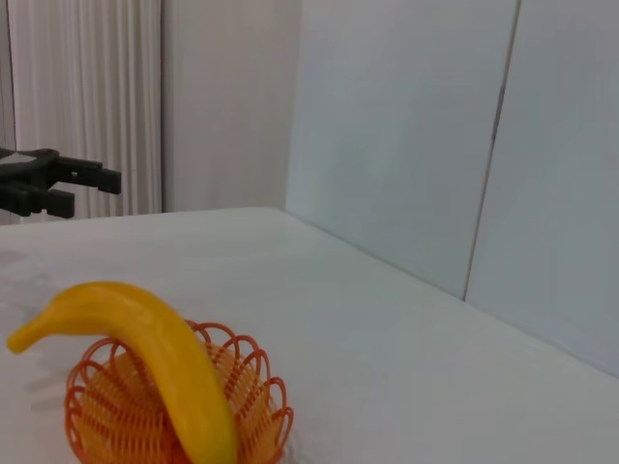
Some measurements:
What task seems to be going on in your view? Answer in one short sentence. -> It looks like a pick-and-place task of putting the fruit into a container or taking it out.
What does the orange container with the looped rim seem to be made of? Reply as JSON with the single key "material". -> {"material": "plastic"}
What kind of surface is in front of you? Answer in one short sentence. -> It is a plain white tabletop with pale panels along one side.
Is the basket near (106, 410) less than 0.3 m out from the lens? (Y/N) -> N
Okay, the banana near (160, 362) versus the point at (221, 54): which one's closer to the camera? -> banana near (160, 362)
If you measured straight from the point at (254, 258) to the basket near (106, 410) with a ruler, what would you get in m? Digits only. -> 0.366
